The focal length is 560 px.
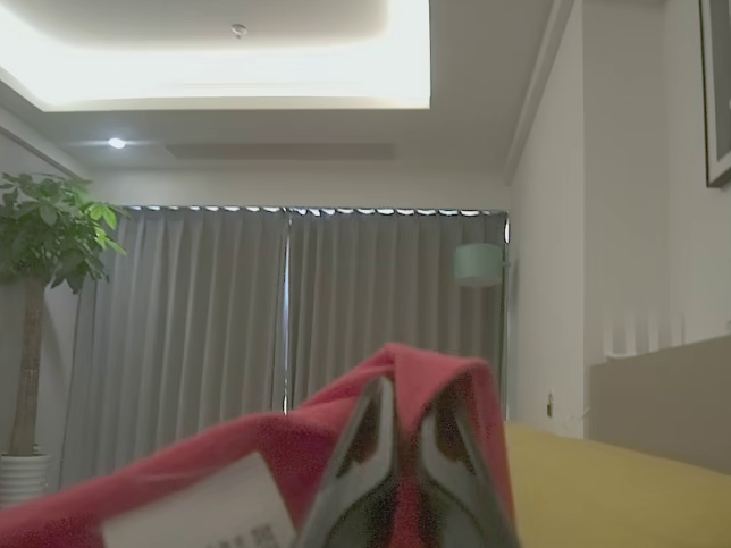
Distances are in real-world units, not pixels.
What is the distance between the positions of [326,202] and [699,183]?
2786mm

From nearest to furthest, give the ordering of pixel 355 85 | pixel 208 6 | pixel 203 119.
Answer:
1. pixel 208 6
2. pixel 355 85
3. pixel 203 119

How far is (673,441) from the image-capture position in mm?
1022

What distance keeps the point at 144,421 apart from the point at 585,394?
318.0 centimetres

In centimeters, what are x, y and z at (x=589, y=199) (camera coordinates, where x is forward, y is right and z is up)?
(186.2, 74.8, 24.9)

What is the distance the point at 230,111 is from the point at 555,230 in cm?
218.0

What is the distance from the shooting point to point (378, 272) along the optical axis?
3943 millimetres

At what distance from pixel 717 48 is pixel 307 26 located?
1.89 m

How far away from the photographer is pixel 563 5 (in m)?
2.24

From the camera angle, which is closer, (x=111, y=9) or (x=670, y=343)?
(x=670, y=343)

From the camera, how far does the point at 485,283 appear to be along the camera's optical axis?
11.084 feet

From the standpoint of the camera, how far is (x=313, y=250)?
404.4 centimetres

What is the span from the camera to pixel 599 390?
153.7 cm

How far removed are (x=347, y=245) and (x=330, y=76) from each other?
1.21 m

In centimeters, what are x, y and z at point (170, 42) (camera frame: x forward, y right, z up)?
(307.6, -98.7, 117.0)

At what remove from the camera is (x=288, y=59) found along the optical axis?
311.4 cm

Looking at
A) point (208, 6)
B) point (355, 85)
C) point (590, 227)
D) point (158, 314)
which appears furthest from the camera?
point (158, 314)

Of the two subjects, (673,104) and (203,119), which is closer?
(673,104)

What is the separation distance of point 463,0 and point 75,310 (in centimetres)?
327.0

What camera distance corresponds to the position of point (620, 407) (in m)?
1.37

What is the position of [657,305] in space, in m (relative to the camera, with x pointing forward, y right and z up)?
(1.735, 0.938, -0.099)

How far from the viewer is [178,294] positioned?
13.329 feet

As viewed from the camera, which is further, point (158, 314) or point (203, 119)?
point (158, 314)
